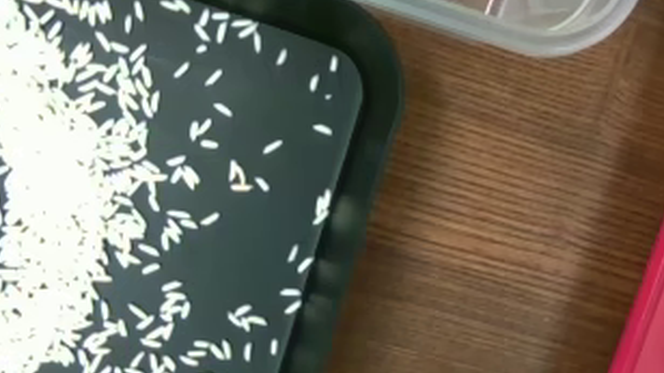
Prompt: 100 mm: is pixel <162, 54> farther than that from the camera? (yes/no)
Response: Yes

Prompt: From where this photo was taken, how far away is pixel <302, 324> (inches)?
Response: 9.4 in

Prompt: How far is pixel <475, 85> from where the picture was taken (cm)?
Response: 23.2 cm

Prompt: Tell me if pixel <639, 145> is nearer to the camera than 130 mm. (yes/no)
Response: No

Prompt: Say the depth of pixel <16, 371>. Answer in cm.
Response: 24.3 cm

